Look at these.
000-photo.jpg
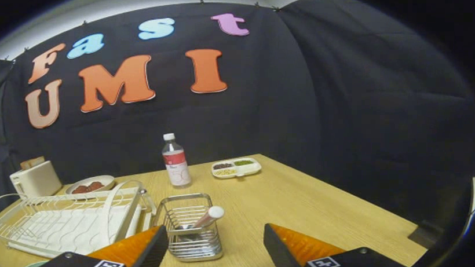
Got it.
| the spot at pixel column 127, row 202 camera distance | 38.6cm |
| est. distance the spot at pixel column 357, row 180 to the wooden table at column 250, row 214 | 68.4cm |
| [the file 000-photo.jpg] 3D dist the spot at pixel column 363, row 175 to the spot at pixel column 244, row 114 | 63.6cm |
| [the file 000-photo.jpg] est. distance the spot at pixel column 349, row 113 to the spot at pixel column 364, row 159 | 24.3cm |
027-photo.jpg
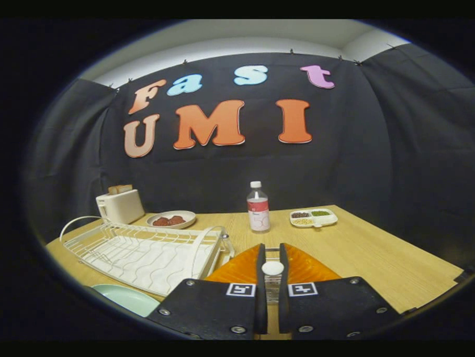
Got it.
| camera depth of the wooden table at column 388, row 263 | 19.5cm |
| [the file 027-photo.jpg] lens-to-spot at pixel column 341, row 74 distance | 65.0cm |
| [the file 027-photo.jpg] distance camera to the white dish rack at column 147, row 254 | 34.8cm |
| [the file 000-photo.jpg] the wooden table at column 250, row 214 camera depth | 33.8cm |
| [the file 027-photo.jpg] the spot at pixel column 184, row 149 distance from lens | 78.2cm |
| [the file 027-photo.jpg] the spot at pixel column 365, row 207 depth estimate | 65.6cm |
